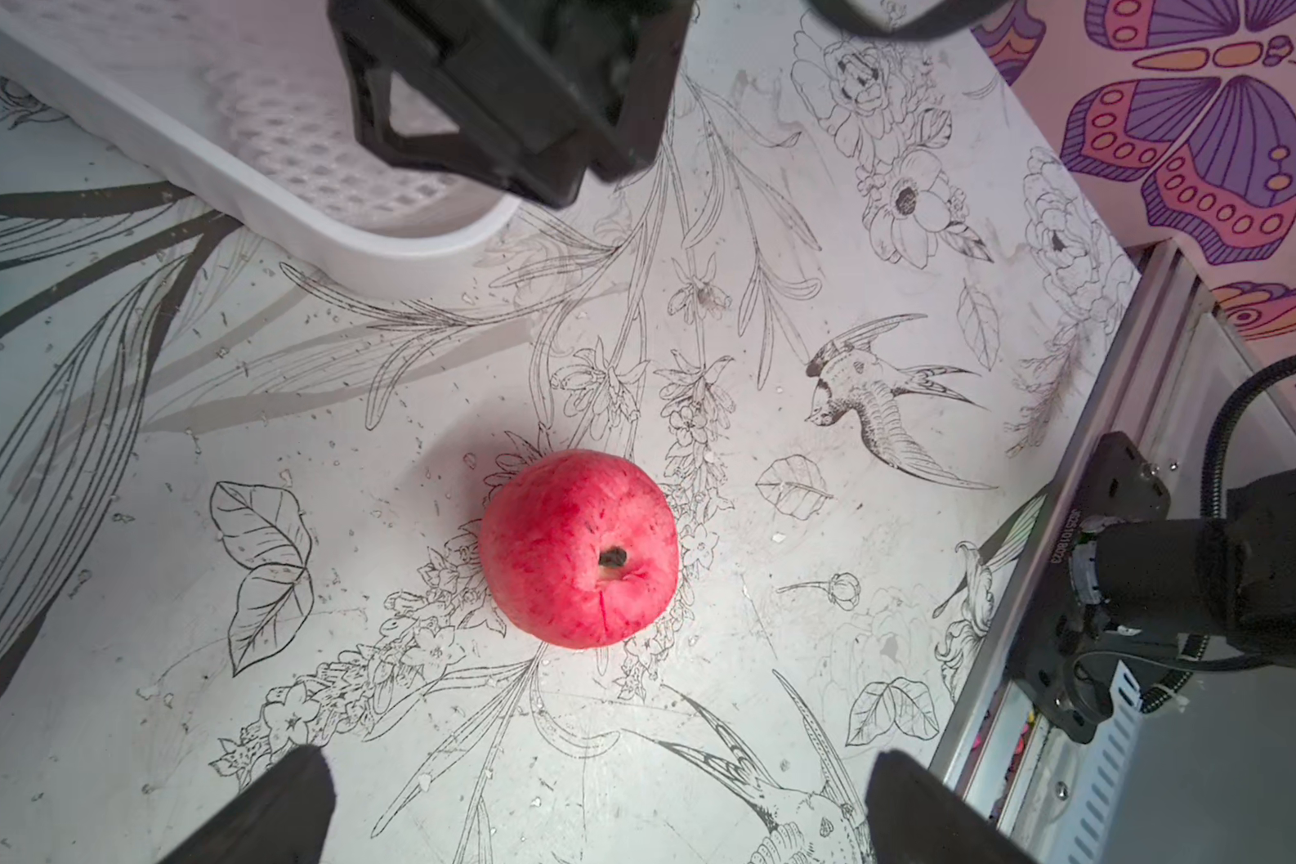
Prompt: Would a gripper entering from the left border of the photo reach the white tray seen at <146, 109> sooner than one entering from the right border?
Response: yes

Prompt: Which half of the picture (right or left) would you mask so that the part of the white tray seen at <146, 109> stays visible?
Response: right

